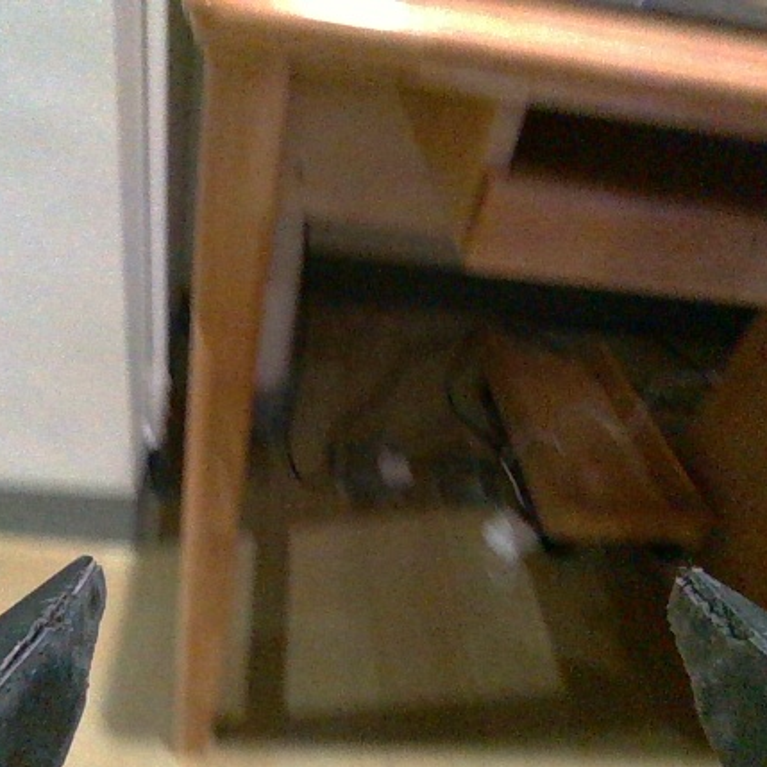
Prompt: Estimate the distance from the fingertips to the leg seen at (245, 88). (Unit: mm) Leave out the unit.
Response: 277

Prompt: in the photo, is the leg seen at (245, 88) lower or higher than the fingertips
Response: higher

